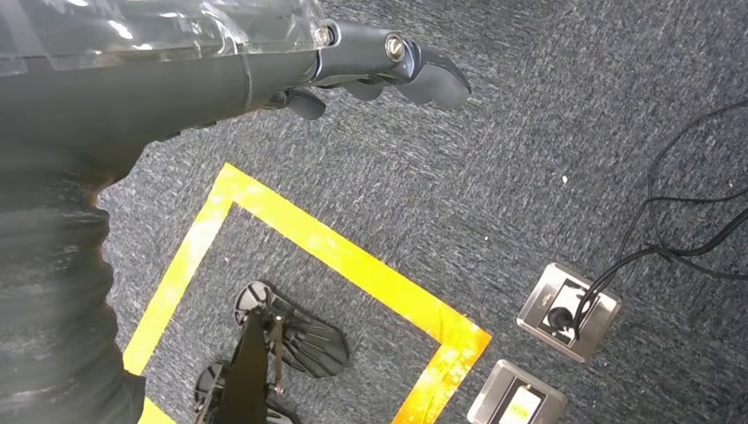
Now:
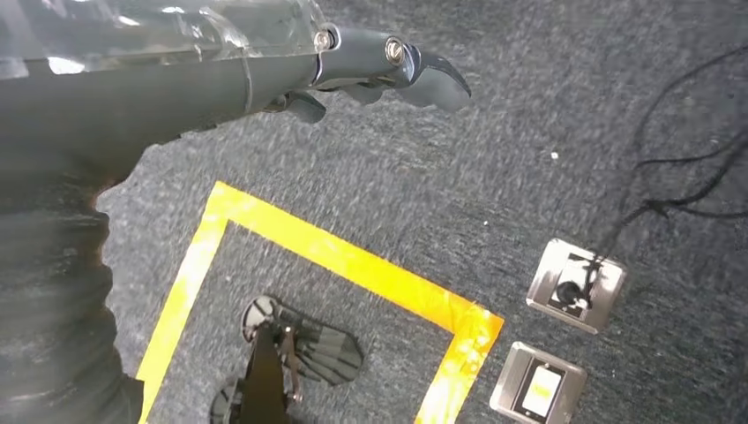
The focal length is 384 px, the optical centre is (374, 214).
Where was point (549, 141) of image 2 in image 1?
[561, 164]
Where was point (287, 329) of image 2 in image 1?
[278, 317]
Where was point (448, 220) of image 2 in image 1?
[449, 230]
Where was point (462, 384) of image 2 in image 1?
[442, 393]
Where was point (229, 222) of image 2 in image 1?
[234, 204]
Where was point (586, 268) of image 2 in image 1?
[580, 298]
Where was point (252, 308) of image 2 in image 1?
[247, 292]
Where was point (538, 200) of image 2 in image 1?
[542, 223]
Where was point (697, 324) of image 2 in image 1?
[685, 367]
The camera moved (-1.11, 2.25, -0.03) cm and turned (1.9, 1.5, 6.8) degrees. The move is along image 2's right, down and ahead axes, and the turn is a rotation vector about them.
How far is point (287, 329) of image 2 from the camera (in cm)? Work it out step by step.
Match in image 1: (278, 317)
Lens distortion: small
Corrected for the turn = (278, 317) rotated by (-1.9, -1.5, -6.8) degrees = (280, 343)
Parallax in y = 343 - 329 = 14 px
Pixels from centre = 343 - 214 = 129 px
Depth = (focal length * move down - pixels from centre * move ahead) / parallax = (384 * 2.25 - 129 * (-0.03)) / 14 = (864 - (-3.87)) / 14 = 867.87 / 14 = 62.0 cm
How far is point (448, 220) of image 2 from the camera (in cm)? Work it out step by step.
Match in image 1: (449, 230)
Lens distortion: small
Corrected for the turn = (449, 230) rotated by (-1.9, -1.5, -6.8) degrees = (441, 234)
Parallax in y = 234 - 220 = 14 px
Pixels from centre = 234 - 214 = 20 px
Depth = (focal length * move down - pixels from centre * move ahead) / parallax = (384 * 2.25 - 20 * (-0.03)) / 14 = (864 - (-0.6)) / 14 = 864.6 / 14 = 61.8 cm
